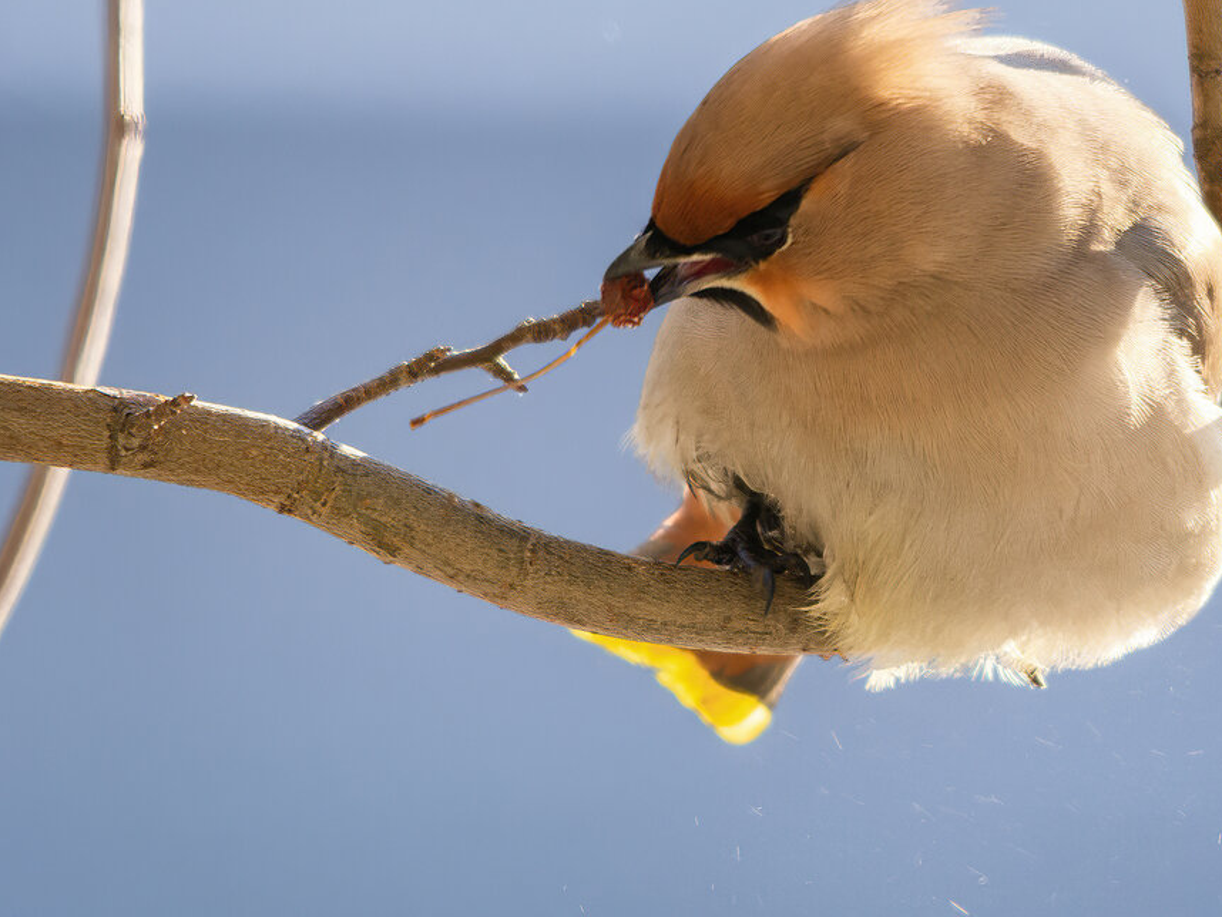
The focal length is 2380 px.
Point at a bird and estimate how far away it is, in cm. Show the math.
Pixel: (936, 358)
Opposite edges: (853, 3), (1019, 679)
Apparent span = sqrt((1019 - 853)^2 + (679 - 3)^2) = 696 px
Physical span: about 10.0 cm
Distance from the camera = focal length * physical span / apparent span = 2380 * 10.0 / 696 = 34.2 cm
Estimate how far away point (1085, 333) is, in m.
0.338
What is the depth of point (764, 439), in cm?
35.3
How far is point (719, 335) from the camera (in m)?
0.358
